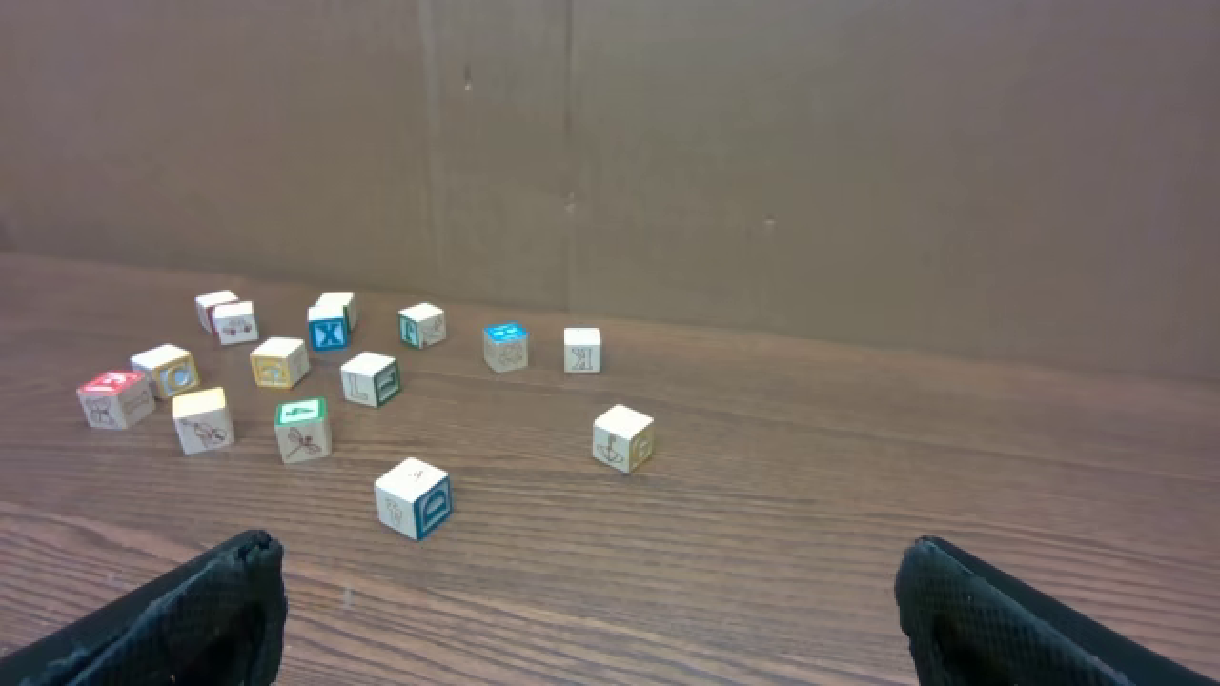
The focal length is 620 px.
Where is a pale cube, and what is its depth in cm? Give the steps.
Location: (302, 425)
Endpoints: (297, 400), (307, 460)
Size in the image = sqrt((307 - 297)^2 + (460 - 400)^2) = 61 px
Physical size ≈ 4.1 cm
Distance from the camera = focal length * physical size / size in the image = 620 * 4.1 / 61 = 41.7 cm
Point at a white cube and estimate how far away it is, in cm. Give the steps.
Location: (620, 427)
Endpoints: (623, 406), (623, 471)
Size in the image = 471 - 406 = 65 px
Physical size ≈ 4.3 cm
Distance from the camera = focal length * physical size / size in the image = 620 * 4.3 / 65 = 41.0 cm
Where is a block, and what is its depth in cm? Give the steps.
Location: (412, 488)
Endpoints: (377, 478), (446, 515)
Size in the image = sqrt((446 - 377)^2 + (515 - 478)^2) = 78 px
Physical size ≈ 4.4 cm
Distance from the camera = focal length * physical size / size in the image = 620 * 4.4 / 78 = 35.0 cm
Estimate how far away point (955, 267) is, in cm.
56.1
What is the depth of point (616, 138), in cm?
57.5
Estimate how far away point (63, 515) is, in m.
0.360
